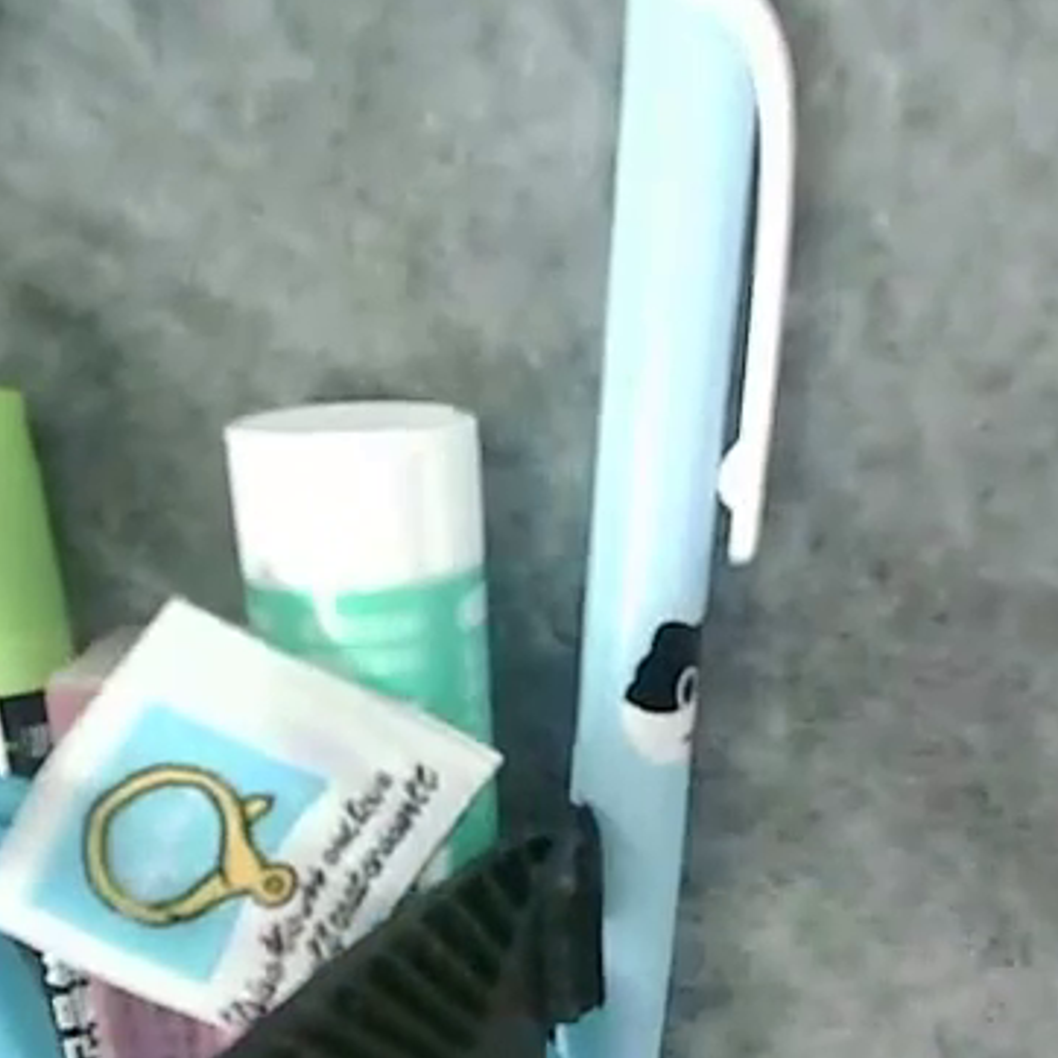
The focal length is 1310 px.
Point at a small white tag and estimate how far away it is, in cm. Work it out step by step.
Pixel: (241, 808)
Edges: (138, 993), (325, 672)
Span in the image = sqrt((325 - 138)^2 + (993 - 672)^2) = 371 px
Actual span: about 2.9 cm
Distance = focal length * actual span / span in the image = 1310 * 2.9 / 371 = 10.2 cm
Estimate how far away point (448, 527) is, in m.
0.108
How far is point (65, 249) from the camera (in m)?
0.111
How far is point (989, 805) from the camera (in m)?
0.131
